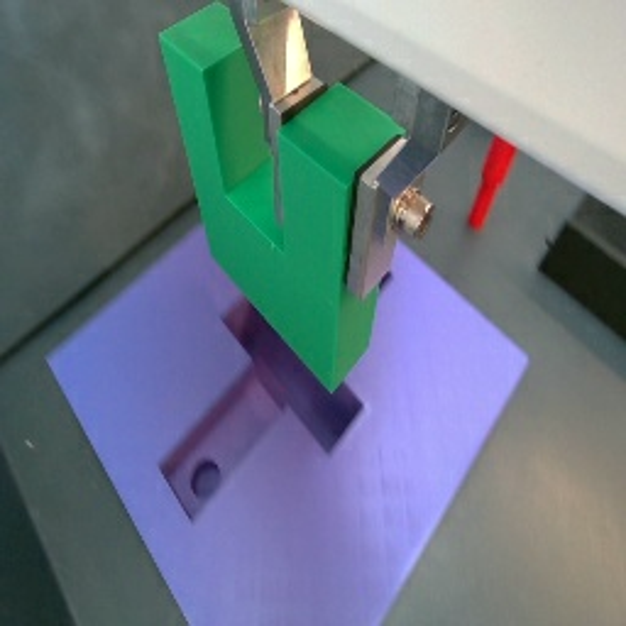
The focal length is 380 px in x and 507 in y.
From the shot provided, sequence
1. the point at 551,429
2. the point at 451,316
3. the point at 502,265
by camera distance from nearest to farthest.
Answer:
the point at 451,316 → the point at 551,429 → the point at 502,265

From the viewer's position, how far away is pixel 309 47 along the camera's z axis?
1.423 feet

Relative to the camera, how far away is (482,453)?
28.2 cm

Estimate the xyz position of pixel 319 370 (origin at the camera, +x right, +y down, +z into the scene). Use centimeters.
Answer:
(0.7, 2.0, 19.2)

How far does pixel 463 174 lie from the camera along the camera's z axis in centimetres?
40.5

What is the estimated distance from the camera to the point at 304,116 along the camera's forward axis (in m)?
0.13

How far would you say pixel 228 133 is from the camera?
167 millimetres

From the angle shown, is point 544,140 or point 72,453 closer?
point 544,140

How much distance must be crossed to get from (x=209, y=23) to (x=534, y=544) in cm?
30.2

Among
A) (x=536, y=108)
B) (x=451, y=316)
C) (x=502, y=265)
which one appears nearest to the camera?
(x=536, y=108)

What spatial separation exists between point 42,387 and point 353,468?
25.1 centimetres

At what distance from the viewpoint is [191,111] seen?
0.548ft

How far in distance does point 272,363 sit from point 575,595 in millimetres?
232

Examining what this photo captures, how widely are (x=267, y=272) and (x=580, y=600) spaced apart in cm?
25.3

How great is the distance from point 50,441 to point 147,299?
0.11 m

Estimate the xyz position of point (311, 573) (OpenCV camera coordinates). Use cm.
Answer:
(0.3, 10.3, 20.2)

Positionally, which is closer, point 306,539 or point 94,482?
point 306,539

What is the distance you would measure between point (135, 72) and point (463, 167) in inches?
13.11

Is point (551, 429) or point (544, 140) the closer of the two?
point (544, 140)

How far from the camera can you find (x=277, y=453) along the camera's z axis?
0.23 meters

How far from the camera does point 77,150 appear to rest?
1.058ft

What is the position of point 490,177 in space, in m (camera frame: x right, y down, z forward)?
(0.161, -0.091, 0.332)

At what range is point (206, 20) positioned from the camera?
0.16 metres
